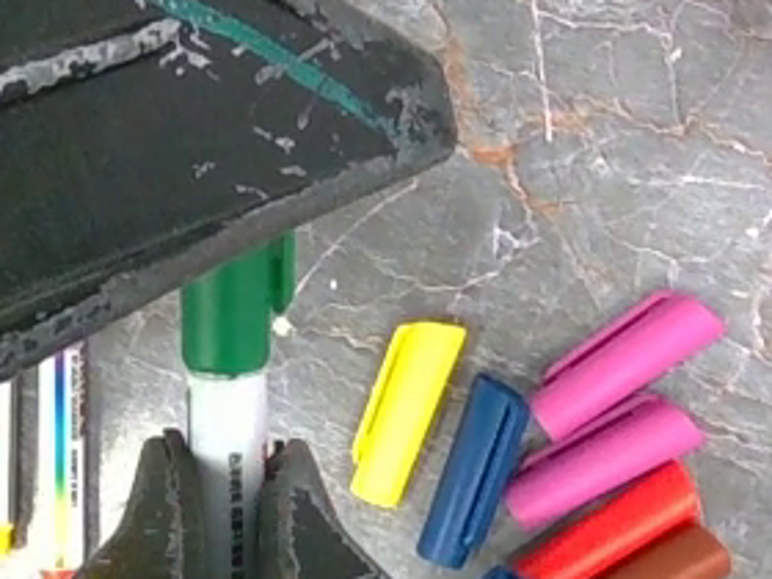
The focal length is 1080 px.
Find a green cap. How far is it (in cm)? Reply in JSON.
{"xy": [227, 307], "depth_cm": 12.4}
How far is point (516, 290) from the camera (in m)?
0.237
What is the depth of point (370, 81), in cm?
11.8
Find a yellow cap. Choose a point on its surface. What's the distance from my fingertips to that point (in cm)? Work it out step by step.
Where the fingertips would meet: pixel (239, 475), depth ≈ 14.9 cm
Yellow cap: pixel (423, 348), depth ≈ 23.0 cm
Forward = object depth − fingertip depth = 23.0 − 14.9 = 8.1 cm
Right of the fingertips ≈ 3.8 cm
Down from the fingertips ≈ -1.8 cm
Total distance = √(forward² + right² + down²) = √(8.1² + 3.8² + (-1.8)²) = 9.1 cm
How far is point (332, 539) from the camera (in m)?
0.106
